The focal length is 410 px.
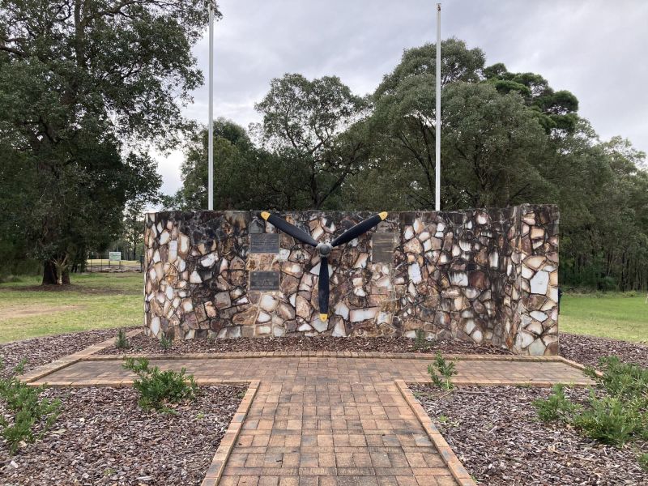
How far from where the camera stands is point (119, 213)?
64.8 feet

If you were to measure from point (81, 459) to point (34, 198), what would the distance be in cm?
1819

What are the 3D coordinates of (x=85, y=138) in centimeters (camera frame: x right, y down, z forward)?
(-1015, -446, 1725)

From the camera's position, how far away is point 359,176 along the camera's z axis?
22.1m

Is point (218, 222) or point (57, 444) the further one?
point (218, 222)

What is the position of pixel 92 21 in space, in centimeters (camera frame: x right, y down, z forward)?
(-1107, -1061, 1941)

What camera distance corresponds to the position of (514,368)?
562 cm

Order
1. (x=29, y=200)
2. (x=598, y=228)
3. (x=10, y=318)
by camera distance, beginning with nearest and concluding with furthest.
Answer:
(x=10, y=318), (x=29, y=200), (x=598, y=228)

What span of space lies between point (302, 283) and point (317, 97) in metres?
18.2

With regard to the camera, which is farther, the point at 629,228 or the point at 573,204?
the point at 629,228

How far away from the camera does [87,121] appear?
16.6 meters

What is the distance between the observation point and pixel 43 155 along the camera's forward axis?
707 inches

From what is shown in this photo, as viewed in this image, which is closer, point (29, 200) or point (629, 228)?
point (29, 200)

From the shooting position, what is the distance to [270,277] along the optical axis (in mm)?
7113

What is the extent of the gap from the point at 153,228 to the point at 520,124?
13.7 metres

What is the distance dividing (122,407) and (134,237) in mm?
20924

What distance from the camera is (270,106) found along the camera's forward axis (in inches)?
914

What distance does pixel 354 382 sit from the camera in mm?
4977

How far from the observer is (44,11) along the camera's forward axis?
17797mm

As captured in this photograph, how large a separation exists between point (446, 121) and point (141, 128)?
14194mm

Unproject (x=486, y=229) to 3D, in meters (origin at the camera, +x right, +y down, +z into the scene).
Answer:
(2.78, -0.23, 6.93)

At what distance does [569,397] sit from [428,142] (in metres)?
14.8

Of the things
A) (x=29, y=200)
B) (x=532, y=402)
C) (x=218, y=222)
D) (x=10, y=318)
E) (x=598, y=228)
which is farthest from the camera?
(x=598, y=228)
